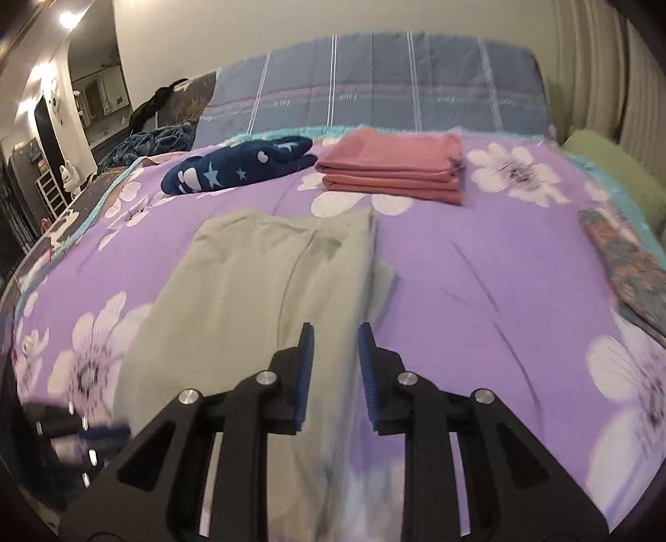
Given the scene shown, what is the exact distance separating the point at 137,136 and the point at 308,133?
0.951m

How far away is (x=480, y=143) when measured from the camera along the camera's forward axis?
0.497m

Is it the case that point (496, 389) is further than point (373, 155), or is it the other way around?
point (373, 155)

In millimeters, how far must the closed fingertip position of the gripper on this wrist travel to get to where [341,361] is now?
49

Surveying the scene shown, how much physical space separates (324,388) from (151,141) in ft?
4.434

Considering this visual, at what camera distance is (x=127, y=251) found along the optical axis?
1.111 ft

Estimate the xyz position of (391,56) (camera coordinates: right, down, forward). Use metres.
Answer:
(0.223, -0.800, 0.728)

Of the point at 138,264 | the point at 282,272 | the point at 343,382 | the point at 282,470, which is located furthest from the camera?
the point at 138,264

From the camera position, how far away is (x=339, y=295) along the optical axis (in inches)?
8.10

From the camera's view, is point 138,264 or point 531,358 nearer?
point 531,358

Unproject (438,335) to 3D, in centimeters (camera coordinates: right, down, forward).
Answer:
(7.6, 5.1, 17.0)

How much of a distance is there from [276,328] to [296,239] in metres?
0.109

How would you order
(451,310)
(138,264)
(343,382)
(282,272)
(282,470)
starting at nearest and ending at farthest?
(282,470) → (343,382) → (451,310) → (282,272) → (138,264)

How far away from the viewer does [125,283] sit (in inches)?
10.86

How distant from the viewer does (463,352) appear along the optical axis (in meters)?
0.155

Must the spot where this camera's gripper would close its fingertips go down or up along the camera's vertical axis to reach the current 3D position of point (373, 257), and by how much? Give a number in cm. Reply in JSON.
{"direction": "up", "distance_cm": 4.4}

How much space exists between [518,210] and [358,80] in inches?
31.03

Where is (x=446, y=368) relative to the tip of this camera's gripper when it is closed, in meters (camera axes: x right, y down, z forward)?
(0.075, 0.034, 0.021)

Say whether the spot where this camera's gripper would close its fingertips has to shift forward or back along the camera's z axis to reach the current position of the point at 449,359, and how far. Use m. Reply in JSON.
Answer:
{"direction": "forward", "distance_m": 0.026}

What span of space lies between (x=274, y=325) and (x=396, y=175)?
9.49 inches

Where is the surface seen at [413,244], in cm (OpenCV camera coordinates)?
(7.9, -2.0, 24.2)

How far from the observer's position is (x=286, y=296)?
0.716 feet

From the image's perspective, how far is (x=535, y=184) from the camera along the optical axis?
15.39 inches

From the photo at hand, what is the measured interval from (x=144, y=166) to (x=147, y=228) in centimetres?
52.3

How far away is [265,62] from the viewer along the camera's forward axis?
0.841m

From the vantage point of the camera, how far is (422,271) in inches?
8.51
